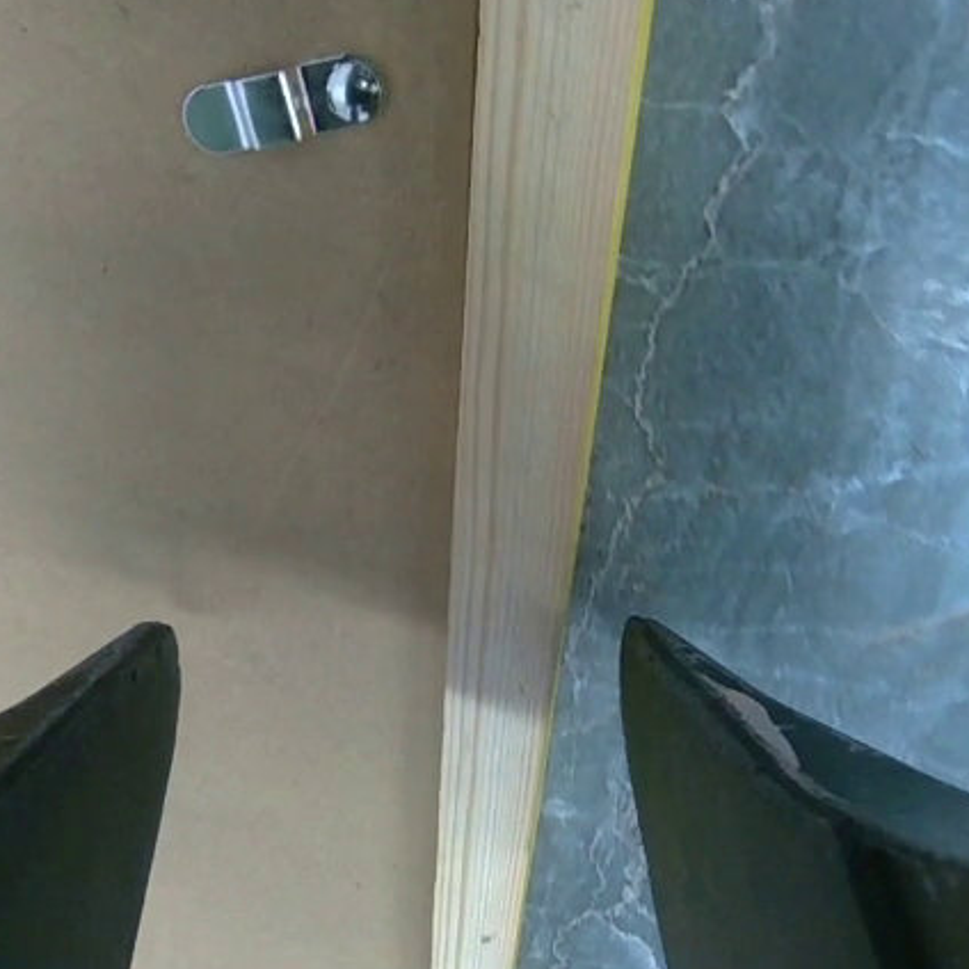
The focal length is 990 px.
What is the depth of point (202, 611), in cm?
16.2
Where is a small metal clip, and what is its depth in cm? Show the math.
Position in the image: (261, 110)
Endpoints: (185, 127), (382, 84)
Apparent size = √((382 - 185)² + (127 - 84)²) = 202 px
Actual size ≈ 2.4 cm
Depth = focal length × actual size / apparent size = 990 × 2.4 / 202 = 11.8 cm
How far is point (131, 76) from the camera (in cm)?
11.3
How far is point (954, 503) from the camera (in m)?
0.129
